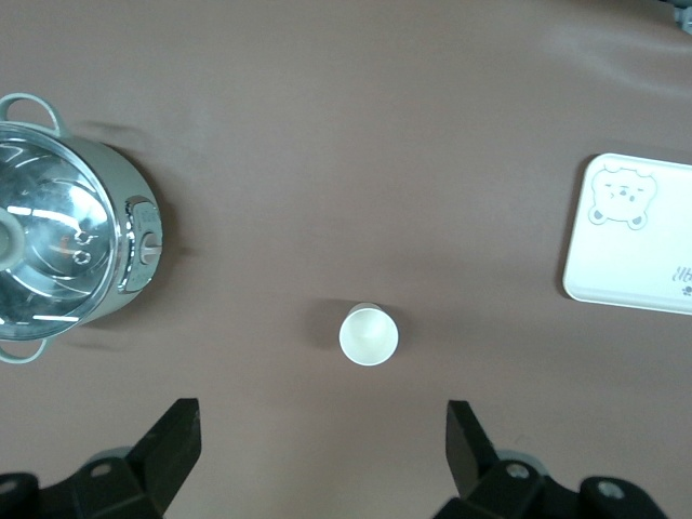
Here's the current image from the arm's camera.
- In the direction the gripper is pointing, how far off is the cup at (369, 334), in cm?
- 39.3 cm.
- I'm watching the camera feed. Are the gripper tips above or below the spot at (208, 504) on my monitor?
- Above.
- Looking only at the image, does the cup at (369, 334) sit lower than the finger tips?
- No.
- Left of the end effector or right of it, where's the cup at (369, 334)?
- Right.
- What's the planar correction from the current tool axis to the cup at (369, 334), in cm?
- 3.6 cm right, 6.7 cm down.
